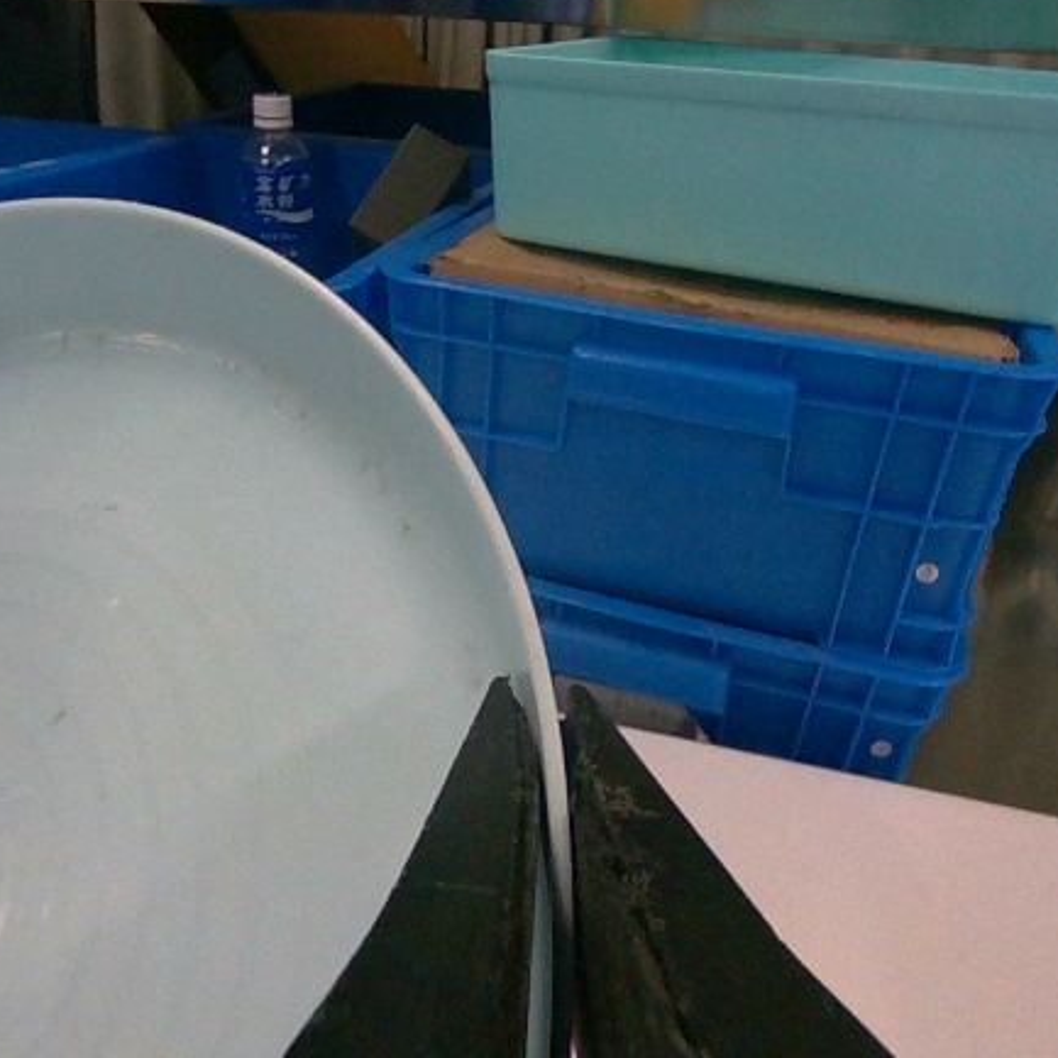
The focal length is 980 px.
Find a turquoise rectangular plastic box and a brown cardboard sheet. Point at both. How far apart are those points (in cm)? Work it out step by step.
Turquoise rectangular plastic box: at (822, 157), depth ≈ 46.9 cm
Brown cardboard sheet: at (724, 289), depth ≈ 52.6 cm
Offset in the image plane ≈ 6.1 cm
Depth offset = 52.6 - 46.9 = 5.7 cm
Distance = √(offset in the image plane² + depth offset²) = √(6.1² + 5.7²) = 8.3 cm
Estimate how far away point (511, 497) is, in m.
0.52
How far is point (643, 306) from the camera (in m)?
0.49
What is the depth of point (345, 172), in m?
0.85
